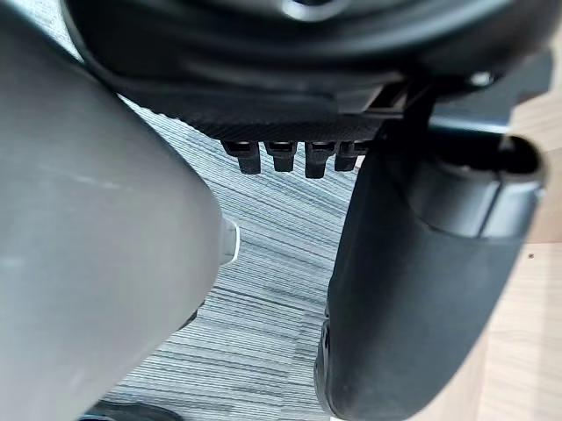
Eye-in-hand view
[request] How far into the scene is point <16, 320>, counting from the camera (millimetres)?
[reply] roughly 38 mm
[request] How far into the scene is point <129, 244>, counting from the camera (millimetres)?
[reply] roughly 58 mm
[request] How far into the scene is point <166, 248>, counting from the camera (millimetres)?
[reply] roughly 70 mm
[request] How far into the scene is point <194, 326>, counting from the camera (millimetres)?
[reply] roughly 454 mm
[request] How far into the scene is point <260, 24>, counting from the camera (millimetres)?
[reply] roughly 40 mm
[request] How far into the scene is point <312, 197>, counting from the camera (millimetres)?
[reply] roughly 576 mm
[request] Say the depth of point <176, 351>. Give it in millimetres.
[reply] roughly 438 mm
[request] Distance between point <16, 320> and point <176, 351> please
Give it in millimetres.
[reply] roughly 473 mm
